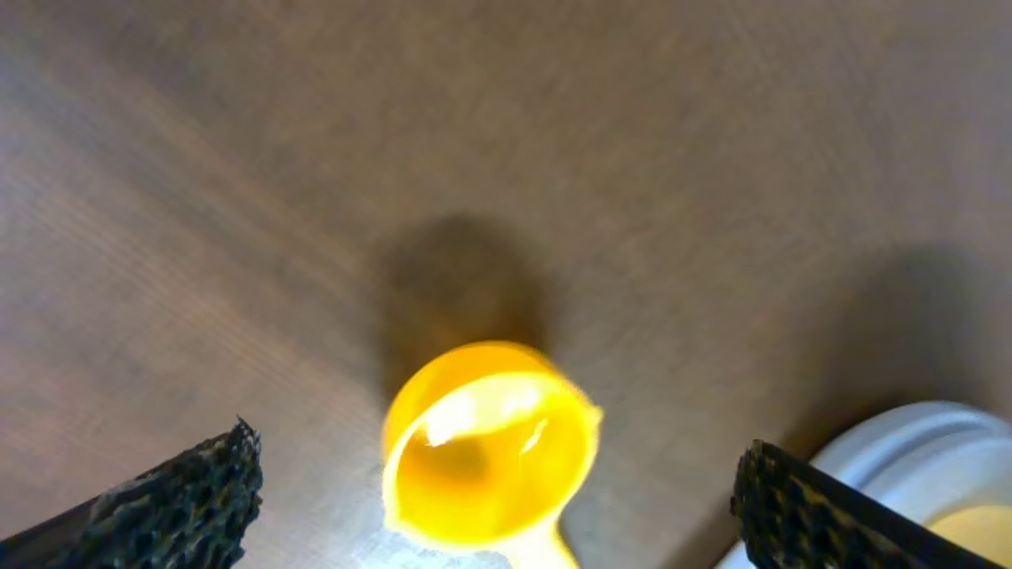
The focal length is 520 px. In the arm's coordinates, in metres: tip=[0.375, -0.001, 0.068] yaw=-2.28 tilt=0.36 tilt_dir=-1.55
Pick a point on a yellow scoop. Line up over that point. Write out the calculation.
Yellow scoop: pixel (490, 433)
Spot straight below the gripper: (453, 368)
Offset right in the picture ≈ 0.018 m
Offset up in the picture ≈ -0.038 m
Picture right, in the arm's axes = (cos(yaw), sin(yaw)) = (cos(-2.28), sin(-2.28)) = (-0.651, -0.759)
Picture up, in the arm's axes = (-sin(yaw), cos(yaw)) = (0.759, -0.651)
Move = offset right * picture right + offset up * picture up = 0.018 * (-0.651, -0.759) + (-0.038) * (0.759, -0.651) = (-0.041, 0.011) m
New position = tip + move = (0.375, -0.001) + (-0.041, 0.011) = (0.334, 0.010) m
Distance to move = sqrt((-0.041)^2 + 0.011^2) = 0.042 m
Lined up before the move (within 0.02 m)? 0.042 >= 0.02, so no
